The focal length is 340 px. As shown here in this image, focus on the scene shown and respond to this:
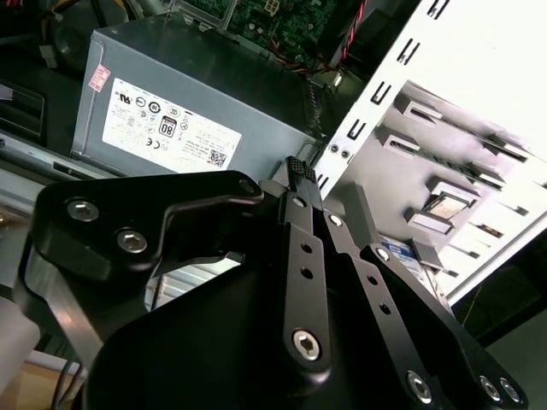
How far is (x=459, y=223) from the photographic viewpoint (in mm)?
413

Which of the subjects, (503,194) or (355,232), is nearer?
(355,232)

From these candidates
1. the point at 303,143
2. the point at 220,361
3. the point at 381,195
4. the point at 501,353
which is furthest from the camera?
the point at 501,353

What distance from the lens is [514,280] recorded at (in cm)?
152.7

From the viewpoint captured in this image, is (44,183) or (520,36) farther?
(520,36)

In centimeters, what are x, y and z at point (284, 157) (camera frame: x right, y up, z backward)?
(0.7, 2.8, -21.0)

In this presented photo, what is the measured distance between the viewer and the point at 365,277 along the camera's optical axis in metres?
0.096

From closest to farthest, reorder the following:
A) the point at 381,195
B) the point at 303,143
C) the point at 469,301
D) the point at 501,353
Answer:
the point at 303,143, the point at 381,195, the point at 469,301, the point at 501,353

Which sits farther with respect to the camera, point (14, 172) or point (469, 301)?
point (469, 301)

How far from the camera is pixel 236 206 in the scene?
0.356 ft

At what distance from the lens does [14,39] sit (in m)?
0.287

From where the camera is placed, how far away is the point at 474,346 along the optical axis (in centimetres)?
8.9

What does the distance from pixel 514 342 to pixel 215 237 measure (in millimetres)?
2111

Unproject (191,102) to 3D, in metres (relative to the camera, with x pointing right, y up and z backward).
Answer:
(-0.046, 0.058, -0.194)

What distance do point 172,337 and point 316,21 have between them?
29.9 cm

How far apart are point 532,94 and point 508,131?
0.039 metres

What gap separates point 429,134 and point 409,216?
101mm

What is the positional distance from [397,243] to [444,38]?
231mm

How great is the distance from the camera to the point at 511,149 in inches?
13.23

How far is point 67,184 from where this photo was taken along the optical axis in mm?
79

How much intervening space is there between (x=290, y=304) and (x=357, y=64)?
5.84 inches

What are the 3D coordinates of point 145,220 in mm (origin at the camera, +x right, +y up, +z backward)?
(-30, -4, -80)

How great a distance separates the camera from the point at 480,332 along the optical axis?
173.0 centimetres
